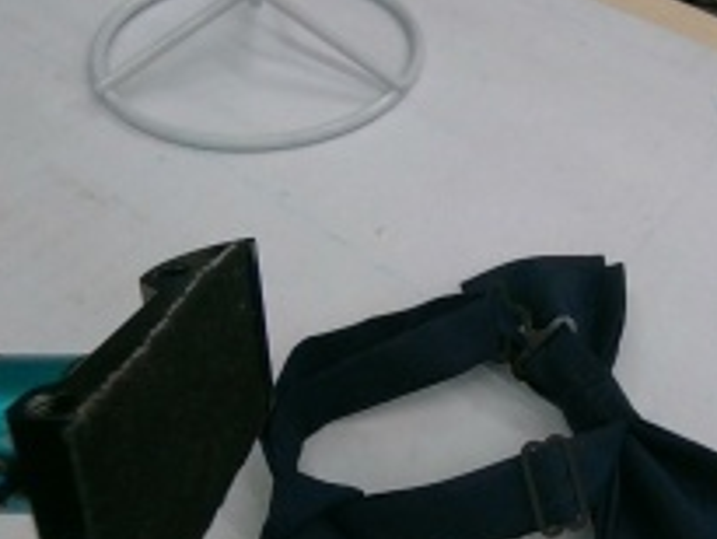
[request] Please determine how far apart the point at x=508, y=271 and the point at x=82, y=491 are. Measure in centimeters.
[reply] 18.2
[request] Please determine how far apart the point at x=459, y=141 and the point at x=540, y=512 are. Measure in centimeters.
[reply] 16.1
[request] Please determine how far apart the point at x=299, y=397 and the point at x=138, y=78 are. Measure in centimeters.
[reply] 17.8
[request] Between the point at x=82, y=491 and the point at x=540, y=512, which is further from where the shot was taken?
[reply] point at x=540, y=512
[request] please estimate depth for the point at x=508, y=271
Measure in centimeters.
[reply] 23.4
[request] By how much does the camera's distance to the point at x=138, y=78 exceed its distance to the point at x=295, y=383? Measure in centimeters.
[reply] 11.7
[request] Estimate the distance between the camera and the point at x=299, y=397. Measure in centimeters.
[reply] 20.8
